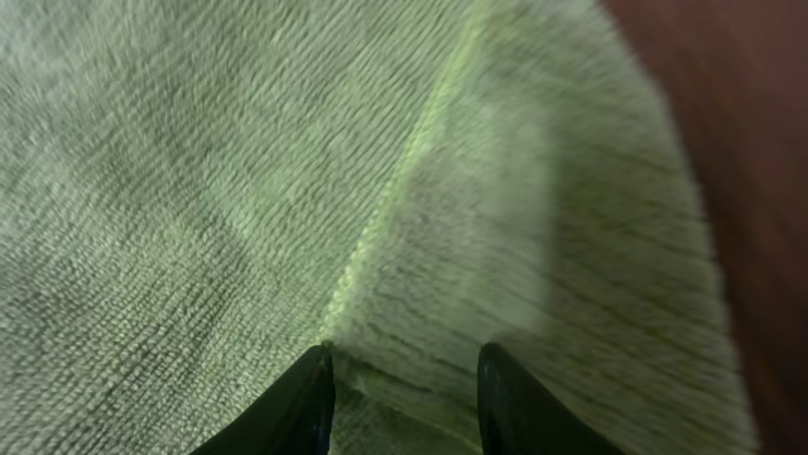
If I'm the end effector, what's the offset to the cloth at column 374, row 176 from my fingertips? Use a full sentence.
The hand-frame displacement from the fingertips to the cloth is 0.7 centimetres to the left, 3.8 centimetres up and 3.3 centimetres forward.
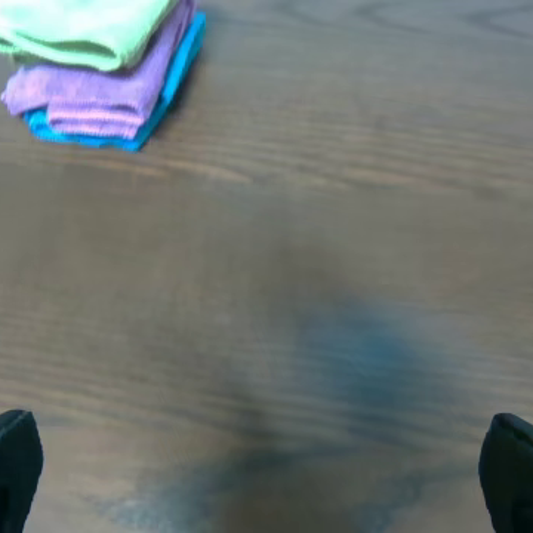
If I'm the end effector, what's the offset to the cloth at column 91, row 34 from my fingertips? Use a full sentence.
The hand-frame displacement from the fingertips to the cloth at column 91, row 34 is 10.8 centimetres to the left, 7.1 centimetres up and 27.6 centimetres forward.
